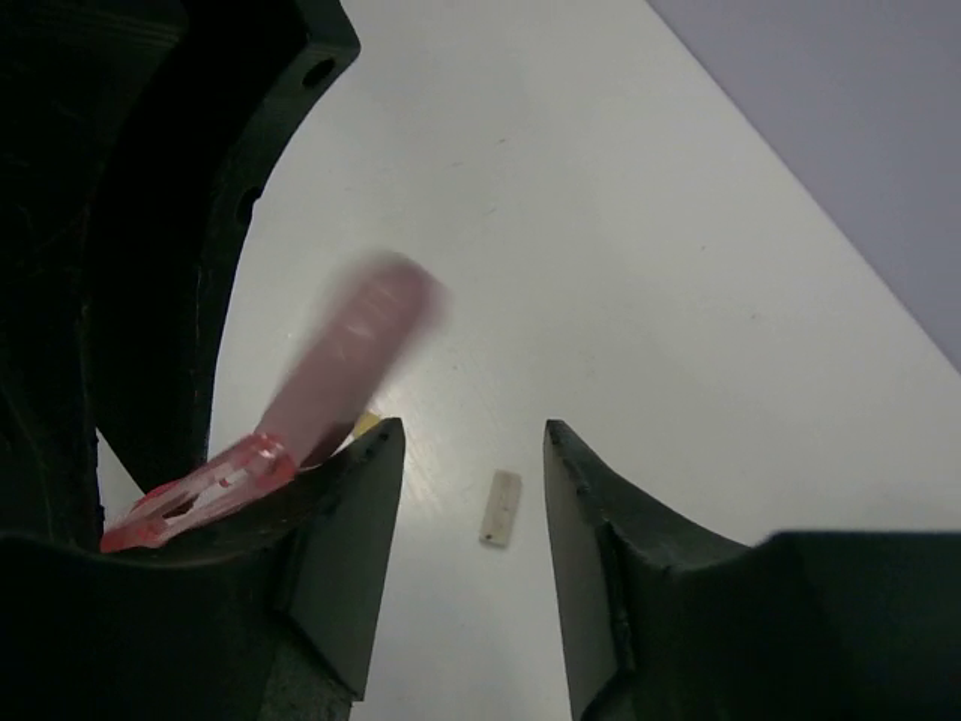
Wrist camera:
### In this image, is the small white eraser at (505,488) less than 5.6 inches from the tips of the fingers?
No

